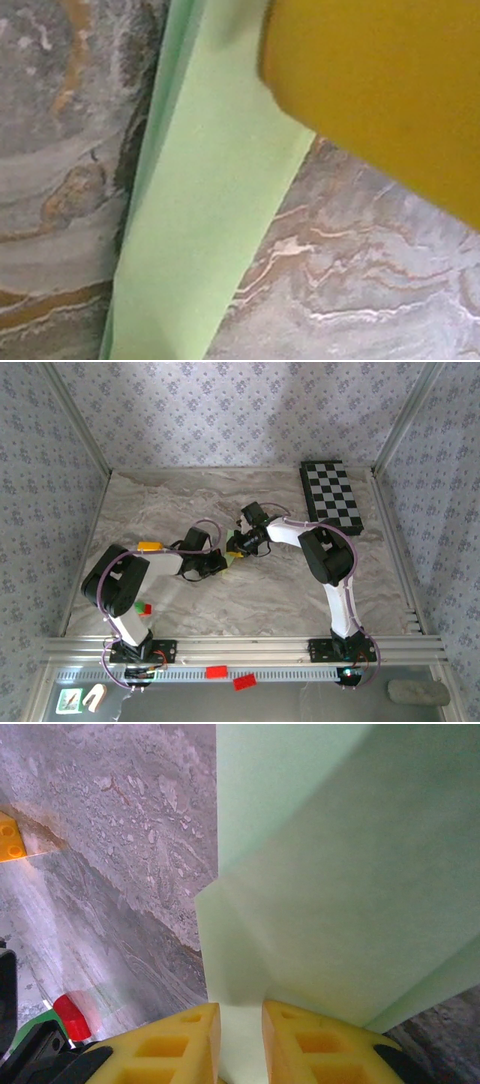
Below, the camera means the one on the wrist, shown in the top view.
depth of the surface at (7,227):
6.8 centimeters
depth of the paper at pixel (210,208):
8.8 centimeters
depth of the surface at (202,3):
7.7 centimeters
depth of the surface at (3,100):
6.4 centimeters
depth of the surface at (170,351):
9.0 centimeters
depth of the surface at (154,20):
7.6 centimeters
